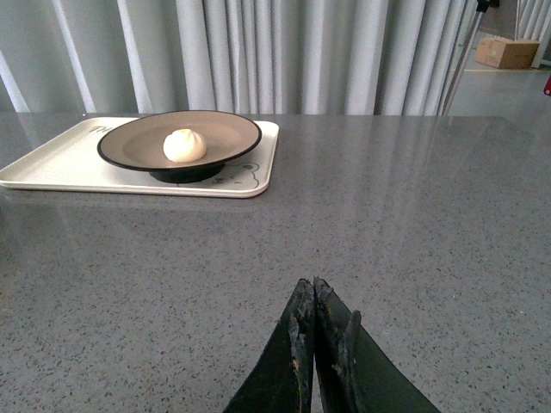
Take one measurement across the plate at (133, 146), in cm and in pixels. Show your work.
True size ~ 20.7 cm
Edges: (98, 151), (257, 143)
Size in the image = sqrt((257 - 98)**2 + (151 - 143)**2) = 159 px
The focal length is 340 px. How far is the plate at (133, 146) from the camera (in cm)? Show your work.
Depth = focal length * true size / size in the image = 340 * 20.7 / 159 = 44.3 cm
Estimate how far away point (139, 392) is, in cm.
22.3
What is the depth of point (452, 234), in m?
0.371
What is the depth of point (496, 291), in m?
0.299
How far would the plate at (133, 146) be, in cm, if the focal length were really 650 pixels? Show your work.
Depth = focal length * true size / size in the image = 650 * 20.7 / 159 = 84.6 cm
